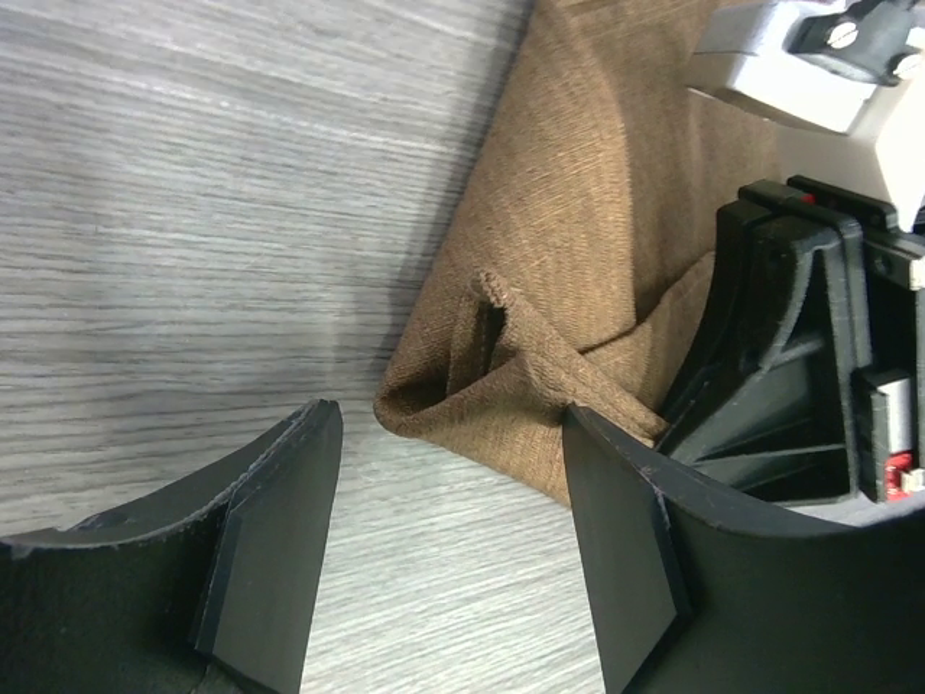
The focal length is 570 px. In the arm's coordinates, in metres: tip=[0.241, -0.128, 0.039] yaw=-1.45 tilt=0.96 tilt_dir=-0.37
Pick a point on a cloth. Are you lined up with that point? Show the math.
Cloth: pixel (564, 295)
Going straight down, the gripper lands at: (428, 413)
Error right in the image ≈ 0.045 m
Error up in the image ≈ 0.033 m
Image right, in the arm's axes = (cos(yaw), sin(yaw)) = (cos(-1.45), sin(-1.45)) = (0.121, -0.993)
Image up, in the arm's axes = (-sin(yaw), cos(yaw)) = (0.993, 0.121)
Move = error right × image right + error up × image up = 0.045 × (0.121, -0.993) + 0.033 × (0.993, 0.121) = (0.038, -0.041) m
Target = tip + move = (0.241, -0.128) + (0.038, -0.041) = (0.279, -0.169) m
Length of the move = √(0.038² + (-0.041)²) = 0.056 m
Lined up (within 0.02 m)? 0.056 ≥ 0.02, so no
